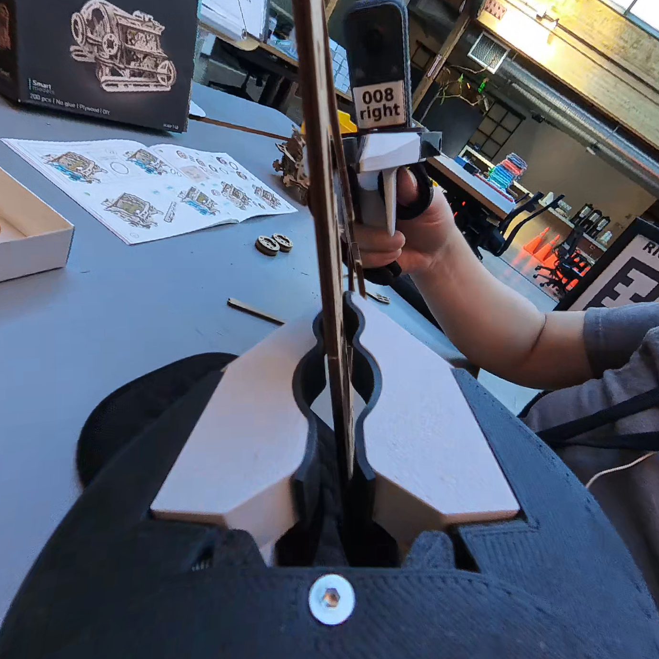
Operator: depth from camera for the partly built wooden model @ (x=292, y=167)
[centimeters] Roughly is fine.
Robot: around 60 centimetres
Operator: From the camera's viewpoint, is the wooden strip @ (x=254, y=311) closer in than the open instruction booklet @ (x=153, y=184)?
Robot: yes
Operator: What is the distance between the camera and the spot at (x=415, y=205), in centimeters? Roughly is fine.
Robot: around 26 centimetres
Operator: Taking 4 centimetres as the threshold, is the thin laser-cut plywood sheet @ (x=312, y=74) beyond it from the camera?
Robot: yes
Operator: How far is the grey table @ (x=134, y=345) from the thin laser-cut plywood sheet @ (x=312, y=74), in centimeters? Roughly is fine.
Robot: around 22 centimetres
